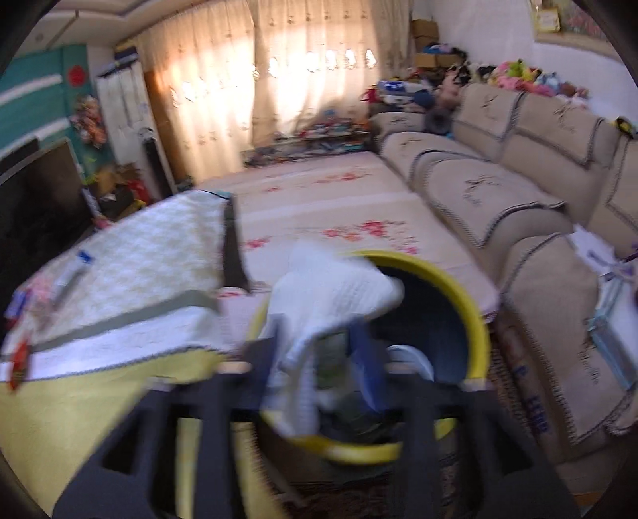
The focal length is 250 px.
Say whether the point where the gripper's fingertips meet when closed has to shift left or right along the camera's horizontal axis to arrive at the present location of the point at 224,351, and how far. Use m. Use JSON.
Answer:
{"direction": "left", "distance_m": 0.081}

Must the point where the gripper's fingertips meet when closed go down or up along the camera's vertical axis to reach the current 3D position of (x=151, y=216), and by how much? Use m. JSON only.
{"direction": "up", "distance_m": 0.116}

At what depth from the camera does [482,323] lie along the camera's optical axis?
20.3 centimetres

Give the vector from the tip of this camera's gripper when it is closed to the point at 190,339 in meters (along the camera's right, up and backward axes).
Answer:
(-0.112, -0.032, -0.057)

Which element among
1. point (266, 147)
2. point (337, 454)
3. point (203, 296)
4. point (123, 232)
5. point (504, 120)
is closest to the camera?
point (337, 454)

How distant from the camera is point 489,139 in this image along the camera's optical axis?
1221 millimetres

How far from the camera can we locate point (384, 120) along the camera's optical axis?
1.788m

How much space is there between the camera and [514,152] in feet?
3.342

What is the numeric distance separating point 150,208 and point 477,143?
1.925 metres

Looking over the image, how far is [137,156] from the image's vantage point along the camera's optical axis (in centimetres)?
183.6

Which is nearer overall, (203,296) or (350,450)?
(350,450)

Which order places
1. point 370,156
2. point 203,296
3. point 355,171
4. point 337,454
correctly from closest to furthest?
point 337,454
point 203,296
point 355,171
point 370,156

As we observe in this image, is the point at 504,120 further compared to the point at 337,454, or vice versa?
the point at 504,120

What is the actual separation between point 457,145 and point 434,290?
165.3 cm

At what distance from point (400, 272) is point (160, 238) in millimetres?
348

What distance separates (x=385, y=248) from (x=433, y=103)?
1.615 m

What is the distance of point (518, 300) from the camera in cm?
59.3

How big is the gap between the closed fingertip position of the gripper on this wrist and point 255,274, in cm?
97.5

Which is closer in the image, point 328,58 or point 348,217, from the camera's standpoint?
point 348,217

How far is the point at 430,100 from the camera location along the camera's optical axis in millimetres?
1646

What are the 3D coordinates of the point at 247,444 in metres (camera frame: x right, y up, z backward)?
(-0.048, -0.129, -0.132)

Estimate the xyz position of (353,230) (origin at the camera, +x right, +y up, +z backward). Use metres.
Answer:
(0.188, 0.157, -1.232)

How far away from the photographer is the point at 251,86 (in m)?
2.104

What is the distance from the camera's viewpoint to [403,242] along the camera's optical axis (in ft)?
3.615

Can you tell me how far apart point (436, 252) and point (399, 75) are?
236.1 cm

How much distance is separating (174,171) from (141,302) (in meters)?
2.702

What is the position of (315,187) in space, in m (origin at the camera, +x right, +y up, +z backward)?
(-0.012, 0.538, -1.726)
